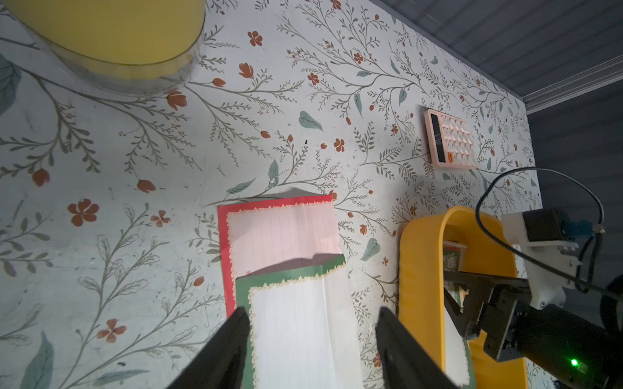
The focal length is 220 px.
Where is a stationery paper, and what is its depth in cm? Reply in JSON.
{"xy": [301, 343], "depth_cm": 20.3}
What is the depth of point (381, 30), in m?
0.34
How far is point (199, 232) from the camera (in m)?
0.18
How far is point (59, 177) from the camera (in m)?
0.15
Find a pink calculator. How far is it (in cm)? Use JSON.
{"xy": [451, 139], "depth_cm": 35.6}
